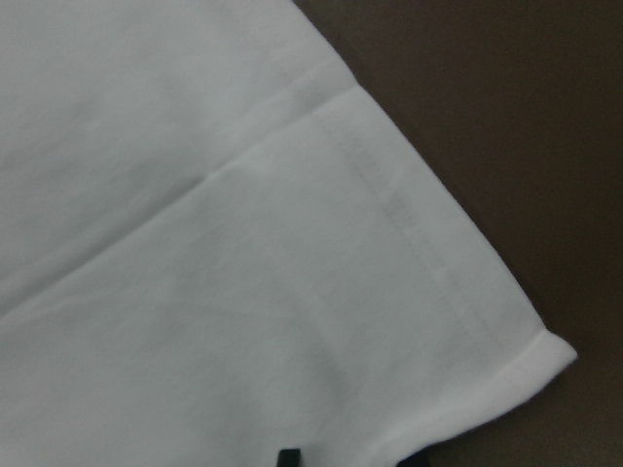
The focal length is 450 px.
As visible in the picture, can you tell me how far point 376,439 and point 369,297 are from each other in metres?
0.047

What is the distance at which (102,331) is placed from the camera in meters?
0.154

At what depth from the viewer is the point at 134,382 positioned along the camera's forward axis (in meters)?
0.153

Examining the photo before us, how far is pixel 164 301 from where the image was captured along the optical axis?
0.509ft

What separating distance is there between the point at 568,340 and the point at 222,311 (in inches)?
4.78

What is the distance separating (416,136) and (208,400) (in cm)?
11.7

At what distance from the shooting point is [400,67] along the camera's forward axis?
164 mm

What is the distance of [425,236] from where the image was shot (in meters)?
0.159

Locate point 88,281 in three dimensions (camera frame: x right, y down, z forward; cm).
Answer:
(-7.7, 1.7, 15.5)

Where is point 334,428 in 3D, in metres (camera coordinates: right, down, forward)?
(0.007, 0.066, 0.152)

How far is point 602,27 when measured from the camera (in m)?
0.167

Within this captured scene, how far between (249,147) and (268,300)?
0.177 feet

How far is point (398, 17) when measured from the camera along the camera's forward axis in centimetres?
16.5

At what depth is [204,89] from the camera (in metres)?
0.158

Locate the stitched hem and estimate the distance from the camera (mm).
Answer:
[410, 214], 159 mm
